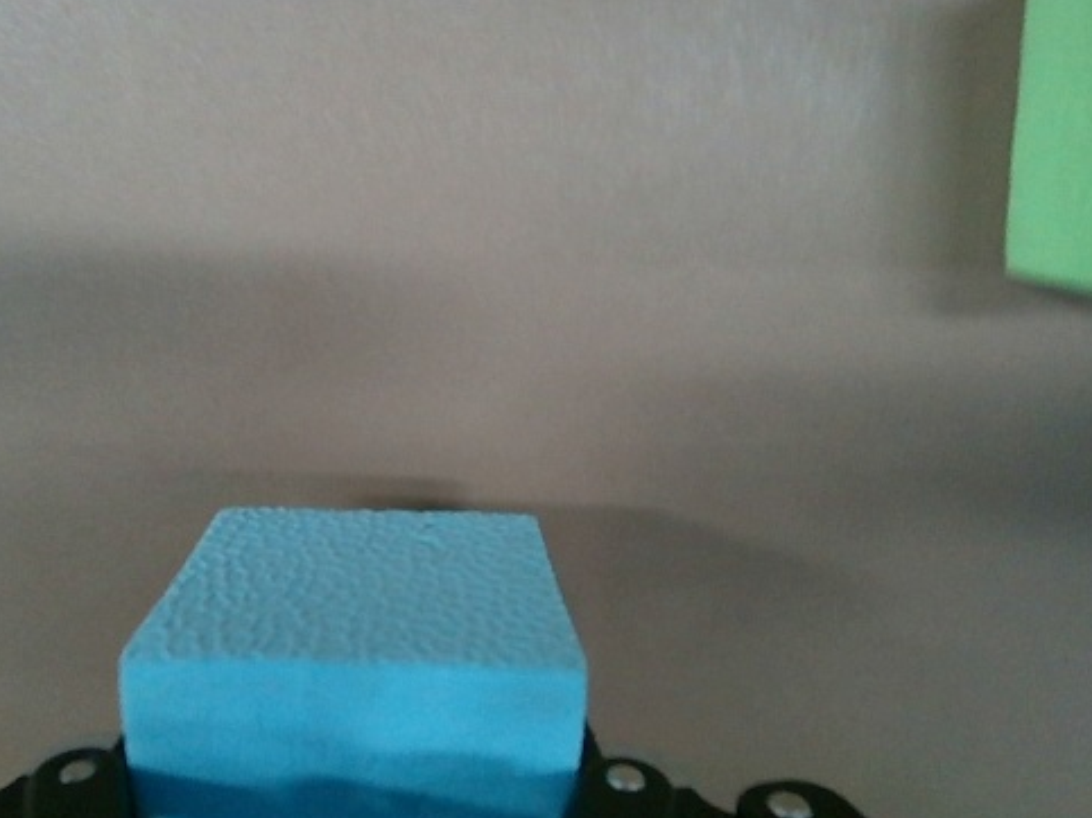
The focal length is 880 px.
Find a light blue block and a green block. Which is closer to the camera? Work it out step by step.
Light blue block: at (353, 685), depth ≈ 11.0 cm
Green block: at (1077, 204), depth ≈ 16.0 cm
Depths: 11.0 < 16.0
Closer: light blue block
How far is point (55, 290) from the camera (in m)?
0.194
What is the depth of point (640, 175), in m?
0.182
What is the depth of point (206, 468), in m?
0.202
